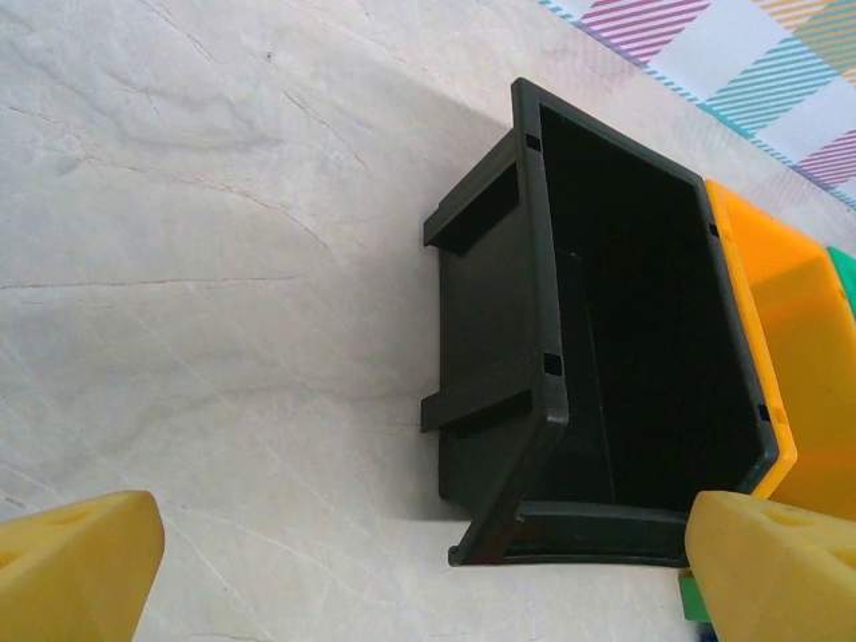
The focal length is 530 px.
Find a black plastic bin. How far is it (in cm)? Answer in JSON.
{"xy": [601, 335], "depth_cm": 28.0}
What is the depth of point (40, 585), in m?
0.065
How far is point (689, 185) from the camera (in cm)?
25.3
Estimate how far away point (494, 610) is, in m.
0.206
